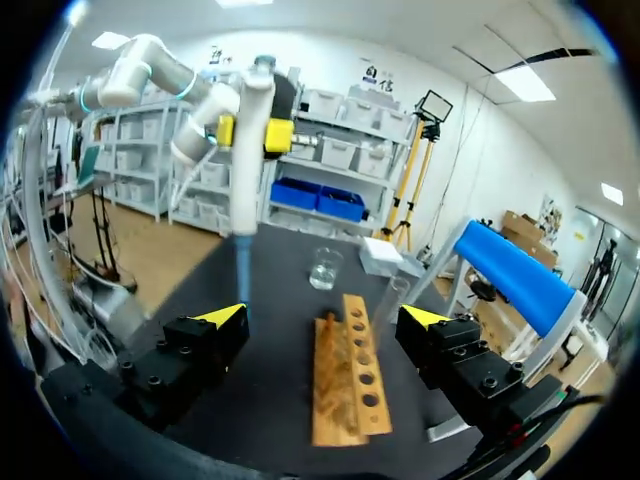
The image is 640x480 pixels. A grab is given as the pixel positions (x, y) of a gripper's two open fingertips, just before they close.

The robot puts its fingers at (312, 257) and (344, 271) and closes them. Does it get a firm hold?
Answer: Yes

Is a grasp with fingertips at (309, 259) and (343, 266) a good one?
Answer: Yes

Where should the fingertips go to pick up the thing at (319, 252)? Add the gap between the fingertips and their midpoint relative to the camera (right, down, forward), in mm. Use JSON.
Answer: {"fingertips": [[311, 258], [341, 273]], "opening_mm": 83, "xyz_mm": [4, 75, 491]}

